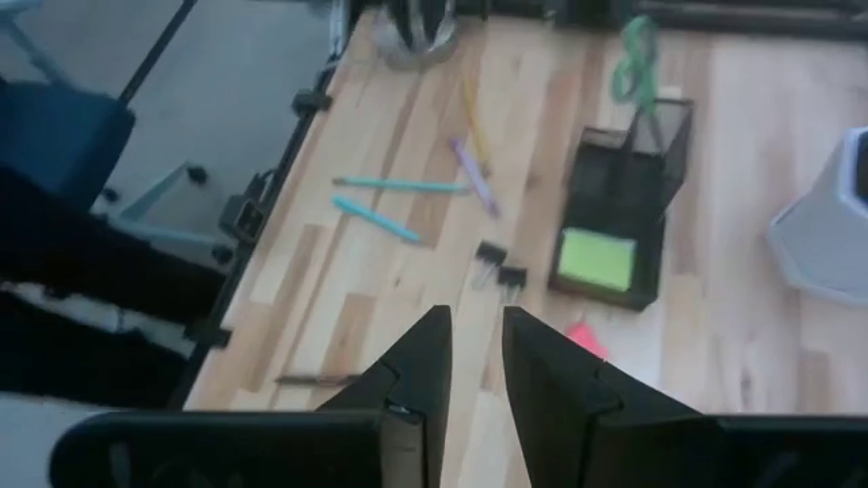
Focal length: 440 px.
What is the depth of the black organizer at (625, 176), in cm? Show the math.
Physical size ~ 11.2 cm
Opposite edges: (569, 183), (667, 206)
Apparent size = sqrt((667 - 569)**2 + (206 - 183)**2) = 101 px
Depth = focal length * physical size / apparent size = 440 * 11.2 / 101 = 48.8 cm
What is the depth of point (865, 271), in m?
0.384
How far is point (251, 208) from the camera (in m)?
0.549
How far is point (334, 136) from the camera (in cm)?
62.7
